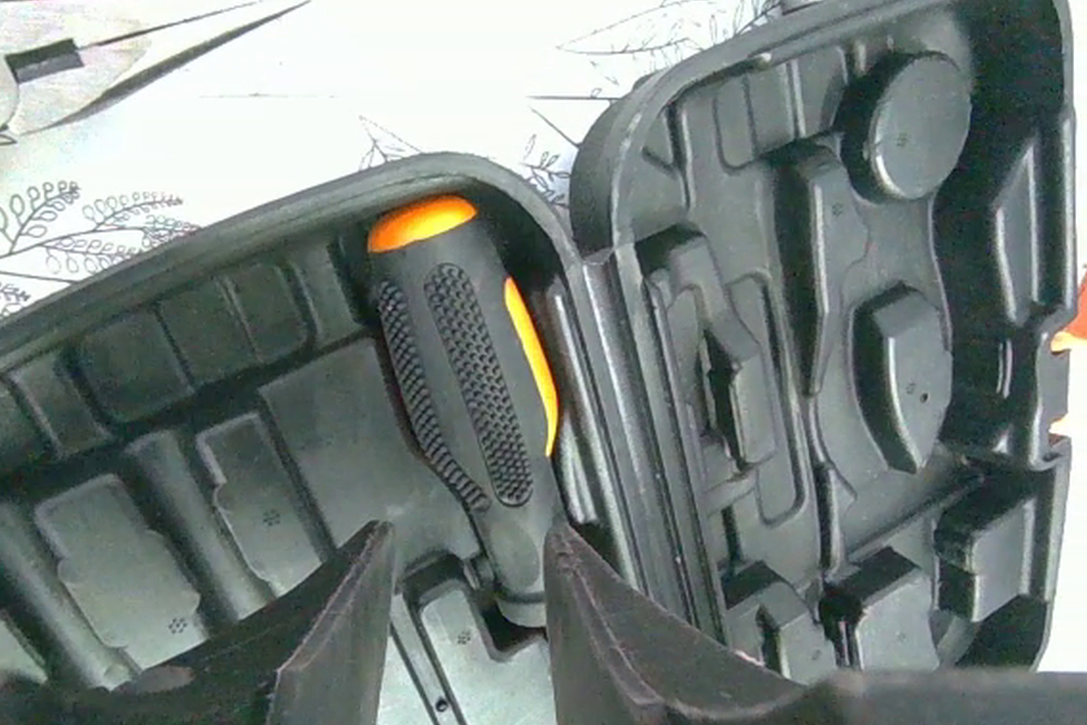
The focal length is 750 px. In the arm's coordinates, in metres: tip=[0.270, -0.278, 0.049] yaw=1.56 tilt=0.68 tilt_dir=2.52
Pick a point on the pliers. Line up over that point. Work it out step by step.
Pliers: at (16, 68)
Going straight down, the gripper lands at: (427, 502)
Error right in the image ≈ -0.066 m
Error up in the image ≈ 0.085 m
Image right, in the arm's axes = (cos(yaw), sin(yaw)) = (cos(1.56), sin(1.56)) = (0.011, 1.000)
Image up, in the arm's axes = (-sin(yaw), cos(yaw)) = (-1.000, 0.011)
Move = error right · image right + error up · image up = -0.066 · (0.011, 1.000) + 0.085 · (-1.000, 0.011) = (-0.086, -0.065) m
New position = tip + move = (0.270, -0.278) + (-0.086, -0.065) = (0.184, -0.343) m
Length of the move = √((-0.086)² + (-0.065)²) = 0.108 m
Lined up already (within 0.02 m)? 0.108 ≥ 0.02, so no
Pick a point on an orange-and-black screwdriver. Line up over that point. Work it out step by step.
Orange-and-black screwdriver: at (472, 374)
Going straight down, the gripper lands at: (427, 502)
Error right in the image ≈ 0.005 m
Error up in the image ≈ 0.031 m
Image right, in the arm's axes = (cos(yaw), sin(yaw)) = (cos(1.56), sin(1.56)) = (0.011, 1.000)
Image up, in the arm's axes = (-sin(yaw), cos(yaw)) = (-1.000, 0.011)
Move = error right · image right + error up · image up = 0.005 · (0.011, 1.000) + 0.031 · (-1.000, 0.011) = (-0.031, 0.005) m
New position = tip + move = (0.270, -0.278) + (-0.031, 0.005) = (0.239, -0.273) m
Length of the move = √((-0.031)² + 0.005²) = 0.031 m
Lined up already (within 0.02 m)? 0.031 ≥ 0.02, so no
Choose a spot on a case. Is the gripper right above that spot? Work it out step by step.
Case: at (800, 304)
Going straight down, the gripper lands at: (427, 502)
Error right in the image ≈ 0.111 m
Error up in the image ≈ 0.037 m
Image right, in the arm's axes = (cos(yaw), sin(yaw)) = (cos(1.56), sin(1.56)) = (0.011, 1.000)
Image up, in the arm's axes = (-sin(yaw), cos(yaw)) = (-1.000, 0.011)
Move = error right · image right + error up · image up = 0.111 · (0.011, 1.000) + 0.037 · (-1.000, 0.011) = (-0.036, 0.111) m
New position = tip + move = (0.270, -0.278) + (-0.036, 0.111) = (0.234, -0.167) m
Length of the move = √((-0.036)² + 0.111²) = 0.117 m
Lined up (within 0.02 m)? 0.117 ≥ 0.02, so no
